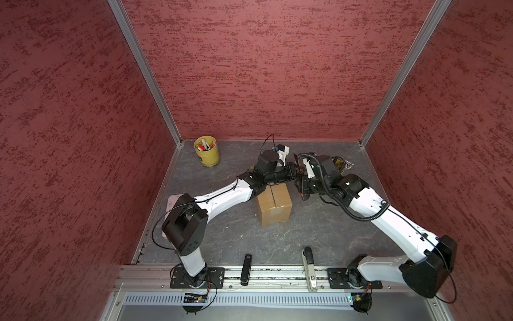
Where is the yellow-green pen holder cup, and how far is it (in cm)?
(209, 156), 100.2 cm
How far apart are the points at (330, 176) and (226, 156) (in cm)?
72.5
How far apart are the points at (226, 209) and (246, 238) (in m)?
0.364
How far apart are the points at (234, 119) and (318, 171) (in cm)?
70.0
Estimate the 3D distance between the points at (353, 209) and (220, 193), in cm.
36.4
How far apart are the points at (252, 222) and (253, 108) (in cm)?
59.9
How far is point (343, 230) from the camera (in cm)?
88.6
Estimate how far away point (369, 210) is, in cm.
48.3
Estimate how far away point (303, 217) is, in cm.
91.7
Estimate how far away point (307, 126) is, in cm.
117.4
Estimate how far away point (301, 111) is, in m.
1.087
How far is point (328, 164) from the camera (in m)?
0.571
